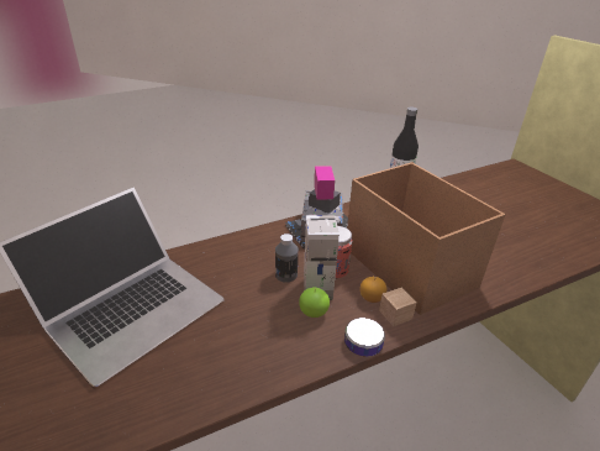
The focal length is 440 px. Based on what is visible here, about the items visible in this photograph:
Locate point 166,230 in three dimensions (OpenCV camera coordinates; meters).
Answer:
(-0.836, 0.031, 2.711)

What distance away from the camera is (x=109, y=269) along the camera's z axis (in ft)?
3.532

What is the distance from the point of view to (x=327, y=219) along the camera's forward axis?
3.375 ft

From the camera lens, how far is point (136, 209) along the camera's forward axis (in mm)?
1144

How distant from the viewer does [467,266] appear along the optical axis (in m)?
1.057

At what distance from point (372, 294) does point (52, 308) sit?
744mm

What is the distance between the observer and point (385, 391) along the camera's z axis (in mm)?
1820

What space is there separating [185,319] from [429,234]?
1.882 ft

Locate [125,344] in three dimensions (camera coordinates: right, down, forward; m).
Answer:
(-0.380, 0.258, 0.936)

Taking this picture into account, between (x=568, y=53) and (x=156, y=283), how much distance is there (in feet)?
4.853

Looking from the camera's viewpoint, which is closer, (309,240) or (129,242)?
(309,240)

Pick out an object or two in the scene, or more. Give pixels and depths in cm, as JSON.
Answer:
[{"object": "block", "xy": [324, 183], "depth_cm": 121.1}, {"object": "can", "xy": [364, 337], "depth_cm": 95.0}]

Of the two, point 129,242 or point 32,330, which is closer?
point 32,330

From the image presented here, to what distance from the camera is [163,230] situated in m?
2.710

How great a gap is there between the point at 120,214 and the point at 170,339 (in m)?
0.364

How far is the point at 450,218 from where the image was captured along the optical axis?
45.84 inches

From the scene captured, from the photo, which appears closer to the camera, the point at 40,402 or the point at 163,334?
the point at 40,402

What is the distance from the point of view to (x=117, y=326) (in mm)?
976
